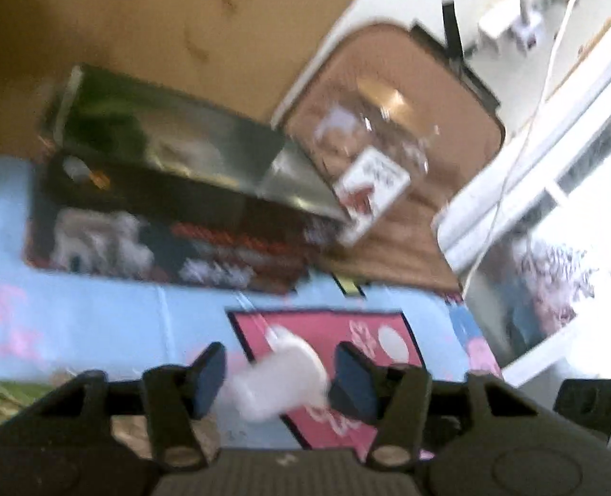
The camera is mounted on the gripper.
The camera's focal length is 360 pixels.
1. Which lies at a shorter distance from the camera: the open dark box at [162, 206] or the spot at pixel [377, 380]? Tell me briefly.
The spot at pixel [377, 380], by the look of it.
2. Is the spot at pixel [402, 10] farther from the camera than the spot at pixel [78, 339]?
yes
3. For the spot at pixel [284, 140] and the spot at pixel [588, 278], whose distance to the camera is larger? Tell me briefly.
Looks like the spot at pixel [588, 278].
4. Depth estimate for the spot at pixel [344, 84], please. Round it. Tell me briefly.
Close to 33 cm.
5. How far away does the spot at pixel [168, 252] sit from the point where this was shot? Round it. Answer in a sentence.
The spot at pixel [168, 252] sits about 19 cm away.
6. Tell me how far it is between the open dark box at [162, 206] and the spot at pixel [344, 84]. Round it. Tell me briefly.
About 24 cm, straight-line.
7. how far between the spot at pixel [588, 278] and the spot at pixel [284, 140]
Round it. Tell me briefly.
~51 cm
